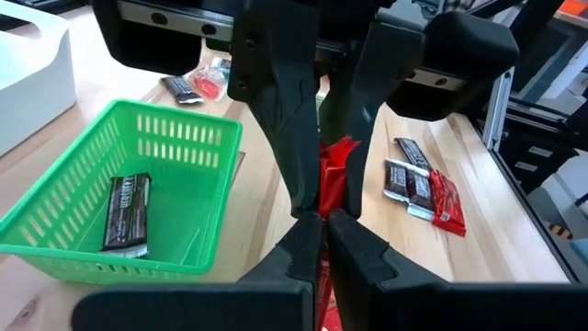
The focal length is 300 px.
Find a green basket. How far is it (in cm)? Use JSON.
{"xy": [175, 143], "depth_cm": 27.8}
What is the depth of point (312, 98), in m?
0.114
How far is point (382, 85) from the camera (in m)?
0.126
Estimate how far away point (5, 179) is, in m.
0.236
